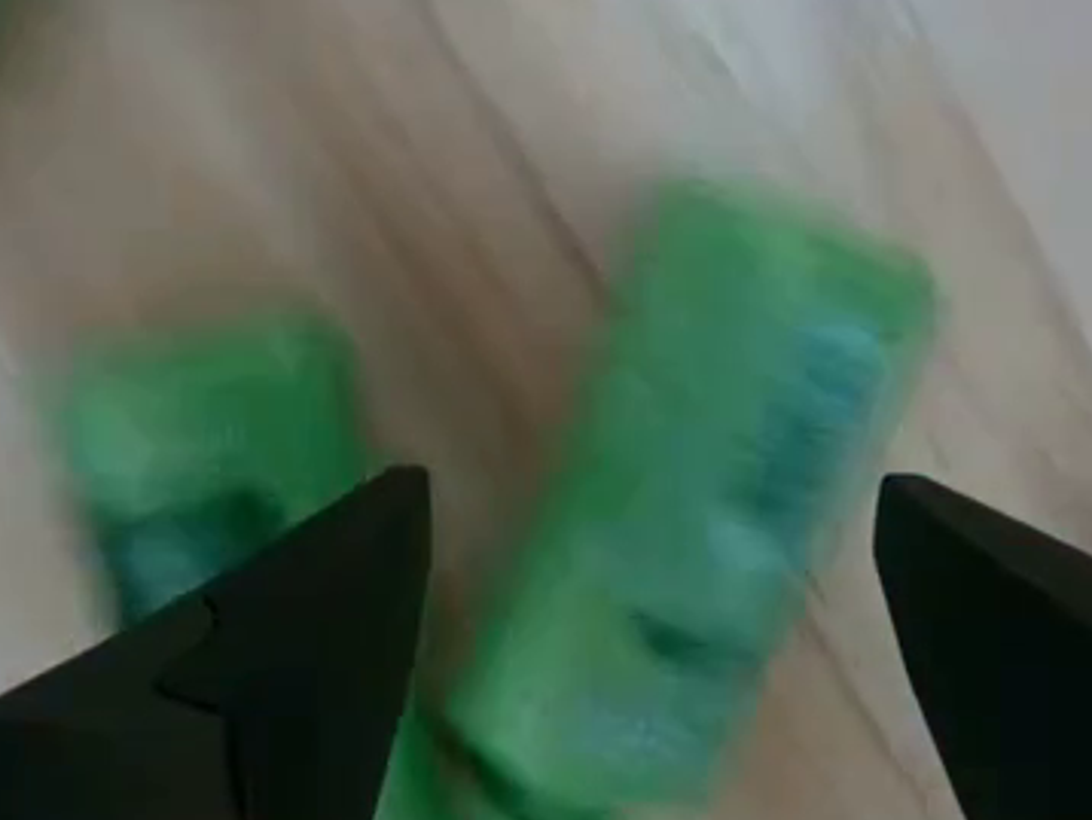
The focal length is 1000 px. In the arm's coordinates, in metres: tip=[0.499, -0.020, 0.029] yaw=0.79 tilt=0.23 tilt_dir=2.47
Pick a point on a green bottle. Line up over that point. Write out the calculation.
Green bottle: at (776, 312)
Going straight down, the gripper lands at: (656, 485)
Gap right in the image ≈ 0.013 m
Gap up in the image ≈ 0.021 m
Image right, in the arm's axes = (cos(yaw), sin(yaw)) = (cos(0.79), sin(0.79)) = (0.704, 0.710)
Image up, in the arm's axes = (-sin(yaw), cos(yaw)) = (-0.710, 0.704)
Move = gap right × image right + gap up × image up = 0.013 × (0.704, 0.710) + 0.021 × (-0.710, 0.704) = (-0.006, 0.024) m
Target = tip + move = (0.499, -0.020) + (-0.006, 0.024) = (0.493, 0.004) m
Distance to move = √((-0.006)² + 0.024²) = 0.025 m
Lined up before the move (within 0.02 m)? 0.025 ≥ 0.02, so no
